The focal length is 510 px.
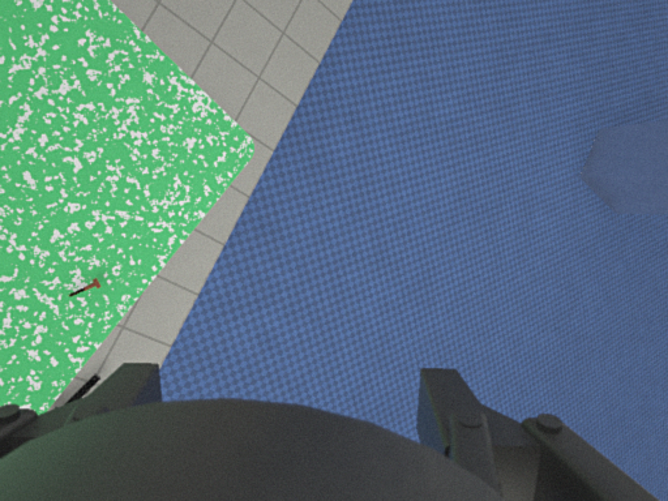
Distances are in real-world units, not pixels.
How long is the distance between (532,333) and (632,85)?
1066mm

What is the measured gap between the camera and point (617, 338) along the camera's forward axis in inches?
82.39

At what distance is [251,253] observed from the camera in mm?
1253

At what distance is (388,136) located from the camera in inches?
56.31

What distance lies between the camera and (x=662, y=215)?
86.05 inches

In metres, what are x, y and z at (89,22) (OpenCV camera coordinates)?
(-0.163, -0.152, 0.338)

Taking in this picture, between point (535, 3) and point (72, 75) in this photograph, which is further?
point (535, 3)

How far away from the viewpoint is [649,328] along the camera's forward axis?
7.244 ft

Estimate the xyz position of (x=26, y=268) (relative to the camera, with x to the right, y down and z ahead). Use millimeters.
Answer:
(-201, 12, 332)

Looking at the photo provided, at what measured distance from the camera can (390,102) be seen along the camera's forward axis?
1425 millimetres

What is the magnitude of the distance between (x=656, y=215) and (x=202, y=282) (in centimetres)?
231.4

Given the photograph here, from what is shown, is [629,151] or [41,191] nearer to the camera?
[41,191]

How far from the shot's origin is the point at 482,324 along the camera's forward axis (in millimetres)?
1683

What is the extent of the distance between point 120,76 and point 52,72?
41 millimetres

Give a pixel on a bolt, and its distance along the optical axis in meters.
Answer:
(86,287), 0.346 meters

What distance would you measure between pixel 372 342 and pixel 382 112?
0.650 meters

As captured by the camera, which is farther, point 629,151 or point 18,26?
point 629,151

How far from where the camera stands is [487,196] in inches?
64.82
